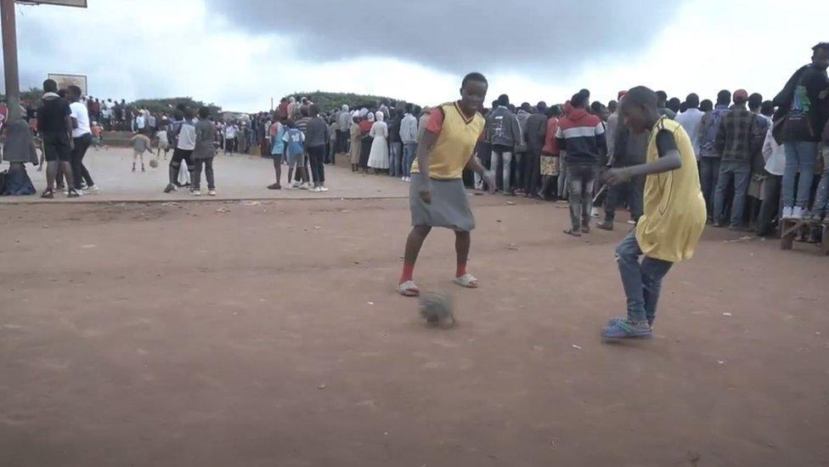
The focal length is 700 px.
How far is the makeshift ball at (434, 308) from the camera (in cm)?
471.5
